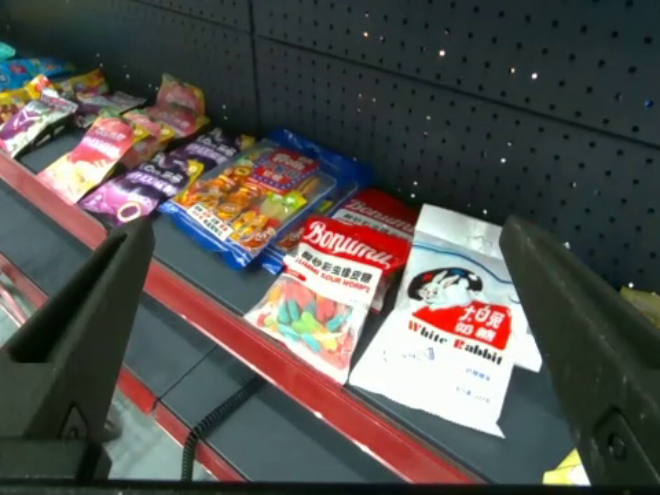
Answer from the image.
From where the picture was taken, the spot at <37, 85> is about eighty-three centimetres away.
The z-distance from the camera to the spot at <307, 297> is forty-eight centimetres.
Measured from the camera, the spot at <406, 234> is fifty-seven centimetres away.
The image puts the spot at <635, 385> at a depth of eight centimetres.
Looking at the spot at <261, 237> and the spot at <531, 40>, the one further back is the spot at <261, 237>.
